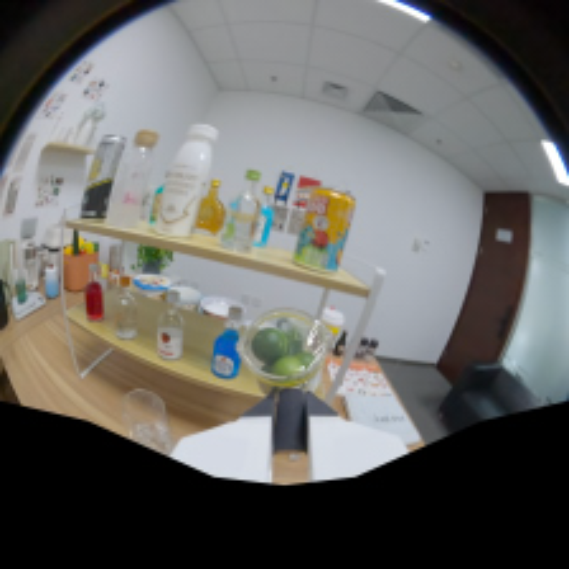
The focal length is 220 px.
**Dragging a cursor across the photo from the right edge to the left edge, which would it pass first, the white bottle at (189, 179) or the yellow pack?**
The yellow pack

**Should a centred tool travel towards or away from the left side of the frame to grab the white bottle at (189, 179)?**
Towards

